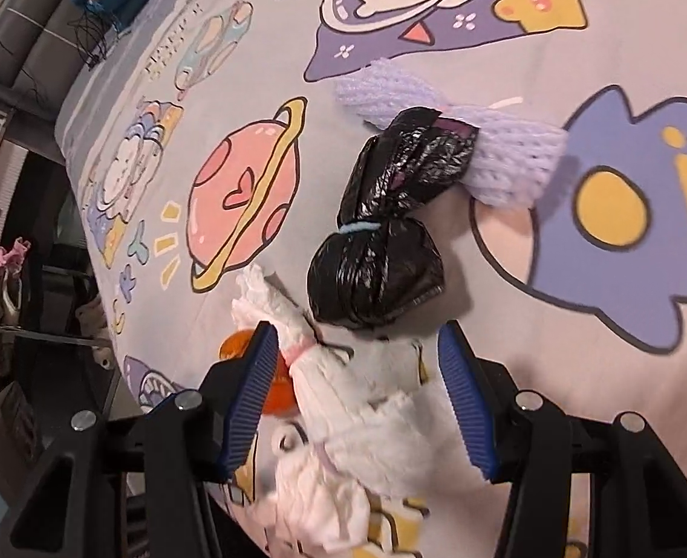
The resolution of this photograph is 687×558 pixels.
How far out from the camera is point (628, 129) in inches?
5.82

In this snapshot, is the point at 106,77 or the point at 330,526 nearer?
the point at 330,526

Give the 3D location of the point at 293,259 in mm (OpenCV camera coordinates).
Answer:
(-35, -13, 262)

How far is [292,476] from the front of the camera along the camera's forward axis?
0.589 feet

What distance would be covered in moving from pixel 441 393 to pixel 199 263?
24.3 cm

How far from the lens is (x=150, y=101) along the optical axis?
535 mm

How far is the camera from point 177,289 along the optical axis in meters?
0.34

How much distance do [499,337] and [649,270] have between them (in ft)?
0.28

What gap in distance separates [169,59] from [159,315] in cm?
50.2

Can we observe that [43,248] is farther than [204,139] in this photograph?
Yes

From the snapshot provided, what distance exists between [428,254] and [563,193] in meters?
0.08

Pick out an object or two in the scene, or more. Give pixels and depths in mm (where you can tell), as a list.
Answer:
- black bag (387, 239): 174 mm
- foam net (486, 142)
- peel (274, 384)
- white tissues (346, 421): 199 mm

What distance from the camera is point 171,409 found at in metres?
0.08

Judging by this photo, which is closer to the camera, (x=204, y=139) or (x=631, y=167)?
(x=631, y=167)

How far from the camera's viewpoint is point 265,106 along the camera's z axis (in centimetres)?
32.8

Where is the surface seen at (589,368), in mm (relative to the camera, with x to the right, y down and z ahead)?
(116, 47, 146)

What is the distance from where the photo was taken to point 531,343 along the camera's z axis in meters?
0.17

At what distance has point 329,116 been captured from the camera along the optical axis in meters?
0.27
